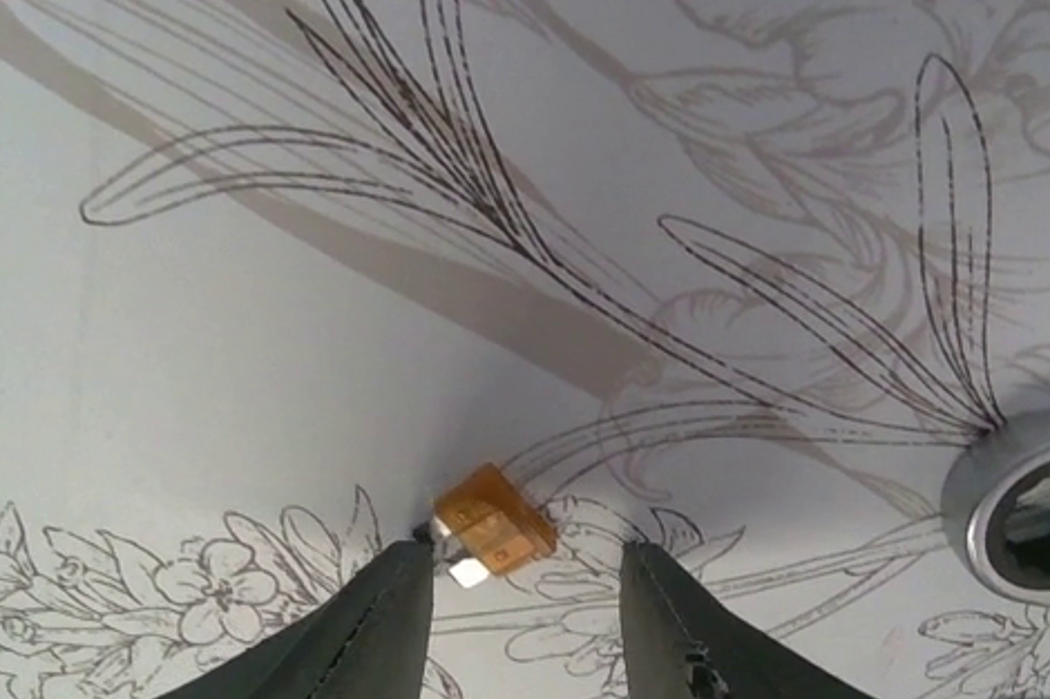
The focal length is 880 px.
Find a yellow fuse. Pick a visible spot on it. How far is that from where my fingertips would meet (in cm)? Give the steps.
Where the fingertips would meet: at (505, 562), depth ≈ 14.9 cm
Yellow fuse: at (483, 512), depth ≈ 14.5 cm
Ahead = object depth − fingertip depth = 14.5 − 14.9 = -0.4 cm
Right of the fingertips ≈ -0.3 cm
Down from the fingertips ≈ -0.9 cm
Distance = √(ahead² + right² + down²) = √((-0.4)² + (-0.3)² + (-0.9)²) = 1.0 cm
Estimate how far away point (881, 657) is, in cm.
16.7
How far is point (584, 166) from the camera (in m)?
0.123
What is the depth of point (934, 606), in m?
0.161
